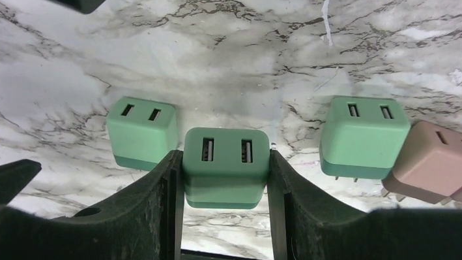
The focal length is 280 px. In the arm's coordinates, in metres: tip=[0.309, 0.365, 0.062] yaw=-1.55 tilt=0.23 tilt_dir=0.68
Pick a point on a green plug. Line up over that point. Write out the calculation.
Green plug: pixel (227, 153)
Spot straight below the gripper: (227, 156)
Offset right in the picture ≈ 0.002 m
Offset up in the picture ≈ 0.014 m
Picture right, in the arm's axes = (cos(yaw), sin(yaw)) = (cos(-1.55), sin(-1.55)) = (0.021, -1.000)
Picture up, in the arm's axes = (-sin(yaw), cos(yaw)) = (1.000, 0.021)
Move = offset right * picture right + offset up * picture up = 0.002 * (0.021, -1.000) + 0.014 * (1.000, 0.021) = (0.014, -0.002) m
Target = tip + move = (0.309, 0.365) + (0.014, -0.002) = (0.323, 0.363) m
Distance to move = sqrt(0.014^2 + (-0.002)^2) = 0.014 m
Lined up to begin with (within 0.02 m)? 0.014 < 0.02, so yes
